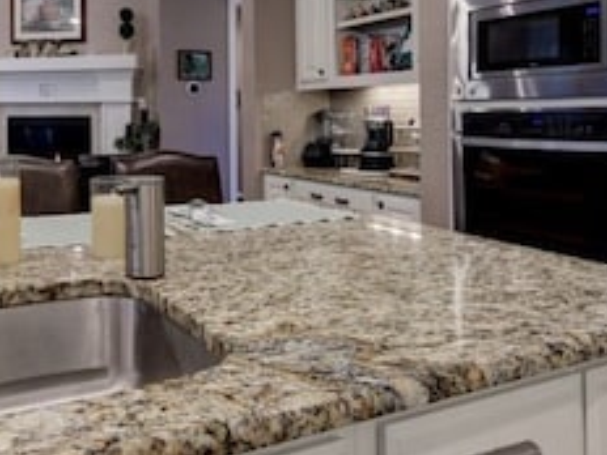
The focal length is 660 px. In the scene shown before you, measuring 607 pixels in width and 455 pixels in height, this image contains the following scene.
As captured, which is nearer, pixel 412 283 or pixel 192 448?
pixel 192 448

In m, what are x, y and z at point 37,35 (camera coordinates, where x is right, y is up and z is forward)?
(-2.62, 1.88, 5.89)

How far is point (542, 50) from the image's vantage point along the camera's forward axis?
2498mm

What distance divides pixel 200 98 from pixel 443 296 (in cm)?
560

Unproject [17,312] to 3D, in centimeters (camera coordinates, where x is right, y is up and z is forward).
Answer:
(-48, -14, 105)

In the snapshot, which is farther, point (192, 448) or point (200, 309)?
point (200, 309)

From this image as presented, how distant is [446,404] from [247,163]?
11.9ft

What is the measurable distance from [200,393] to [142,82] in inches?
236

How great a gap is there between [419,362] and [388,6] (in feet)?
10.6

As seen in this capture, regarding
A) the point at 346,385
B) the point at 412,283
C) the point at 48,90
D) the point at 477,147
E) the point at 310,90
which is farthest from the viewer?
the point at 48,90

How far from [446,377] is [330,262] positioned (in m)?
0.52

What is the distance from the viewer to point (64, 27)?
233 inches

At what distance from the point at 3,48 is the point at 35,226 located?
5.11 meters

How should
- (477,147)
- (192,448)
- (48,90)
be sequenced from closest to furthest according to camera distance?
(192,448), (477,147), (48,90)

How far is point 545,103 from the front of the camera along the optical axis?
2.51 m

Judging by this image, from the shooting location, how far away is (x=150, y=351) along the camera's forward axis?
1.12m

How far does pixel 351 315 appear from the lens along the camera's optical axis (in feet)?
3.24

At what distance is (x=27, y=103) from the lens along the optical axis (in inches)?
227

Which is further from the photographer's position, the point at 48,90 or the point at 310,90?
the point at 48,90

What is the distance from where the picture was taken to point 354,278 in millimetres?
1190

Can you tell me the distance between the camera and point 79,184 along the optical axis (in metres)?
2.22

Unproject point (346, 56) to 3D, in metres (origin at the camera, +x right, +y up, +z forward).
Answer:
(0.22, 1.03, 3.91)

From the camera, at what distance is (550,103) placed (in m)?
2.49
